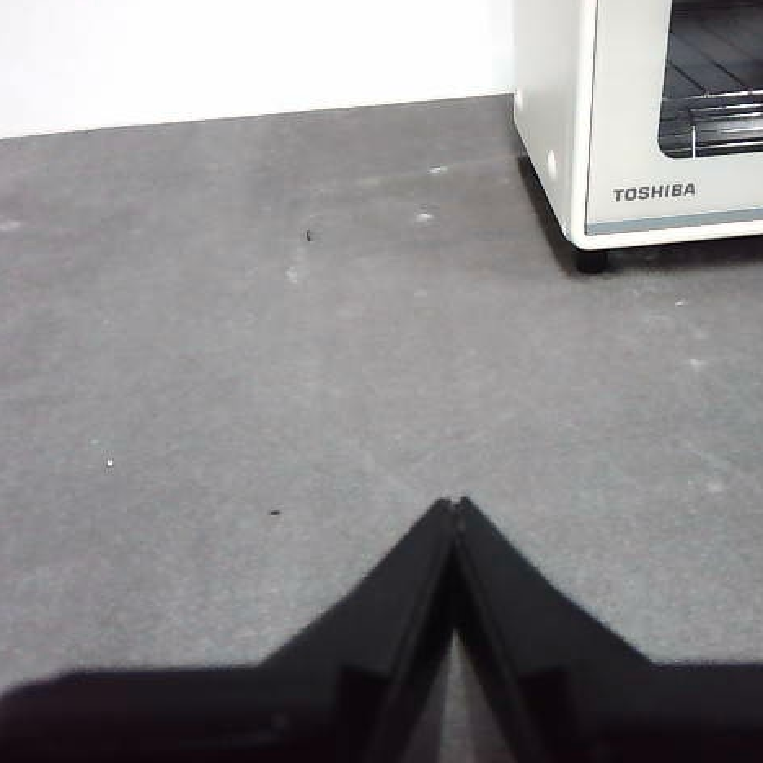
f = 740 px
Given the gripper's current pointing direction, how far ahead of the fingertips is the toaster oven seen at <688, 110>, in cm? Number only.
26.0
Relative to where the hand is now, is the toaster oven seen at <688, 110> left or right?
right
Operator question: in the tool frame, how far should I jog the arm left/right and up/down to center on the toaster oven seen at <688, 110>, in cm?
right by 11.2; up by 6.5
